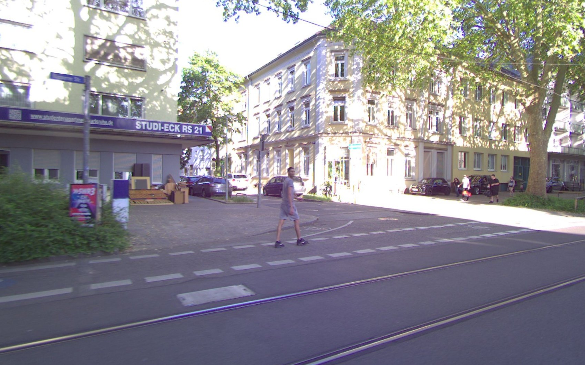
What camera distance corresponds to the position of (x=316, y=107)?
2803cm

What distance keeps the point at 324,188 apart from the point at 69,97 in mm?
15218

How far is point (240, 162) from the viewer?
41579mm

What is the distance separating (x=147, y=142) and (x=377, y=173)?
715 inches

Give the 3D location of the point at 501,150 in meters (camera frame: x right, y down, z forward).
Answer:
(23.55, -3.49, 38.55)

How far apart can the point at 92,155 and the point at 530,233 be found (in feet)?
62.7

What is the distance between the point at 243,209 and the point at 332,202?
6672 mm

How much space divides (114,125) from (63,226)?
37.9 feet

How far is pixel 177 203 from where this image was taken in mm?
17056

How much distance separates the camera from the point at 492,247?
7.61 meters

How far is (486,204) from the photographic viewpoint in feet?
64.2

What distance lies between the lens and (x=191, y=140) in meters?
18.8

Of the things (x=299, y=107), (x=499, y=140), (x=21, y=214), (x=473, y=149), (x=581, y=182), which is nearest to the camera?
(x=21, y=214)

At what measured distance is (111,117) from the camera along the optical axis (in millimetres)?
16792

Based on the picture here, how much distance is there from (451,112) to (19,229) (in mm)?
35032

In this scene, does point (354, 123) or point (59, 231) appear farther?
point (354, 123)

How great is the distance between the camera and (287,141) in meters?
32.0

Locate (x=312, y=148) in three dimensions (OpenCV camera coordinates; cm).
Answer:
(169, -273, 2863)

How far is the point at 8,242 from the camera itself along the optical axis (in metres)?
6.05

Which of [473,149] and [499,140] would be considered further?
[499,140]

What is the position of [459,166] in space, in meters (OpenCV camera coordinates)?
(16.99, -1.62, 34.83)

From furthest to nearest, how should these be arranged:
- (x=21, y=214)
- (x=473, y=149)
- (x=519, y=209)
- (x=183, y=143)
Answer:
(x=473, y=149) > (x=183, y=143) > (x=519, y=209) > (x=21, y=214)

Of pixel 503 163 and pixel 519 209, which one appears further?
pixel 503 163
